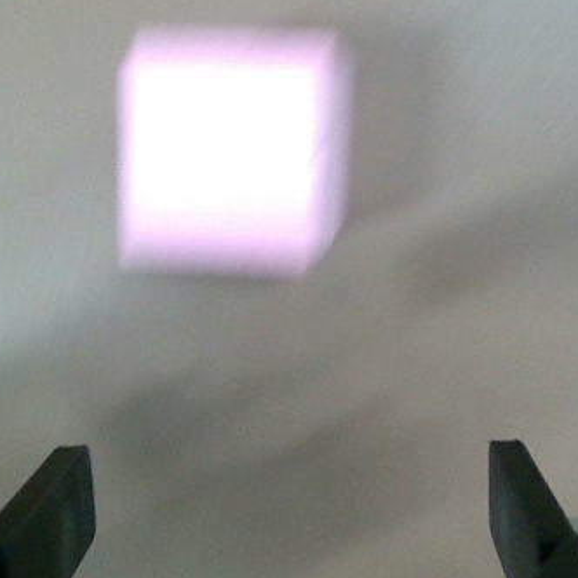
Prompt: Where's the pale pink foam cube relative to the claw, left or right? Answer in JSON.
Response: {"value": "left"}

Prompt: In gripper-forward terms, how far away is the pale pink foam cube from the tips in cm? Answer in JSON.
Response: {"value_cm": 3.7}

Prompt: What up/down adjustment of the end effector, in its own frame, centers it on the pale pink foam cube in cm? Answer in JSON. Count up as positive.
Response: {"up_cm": 8.3}

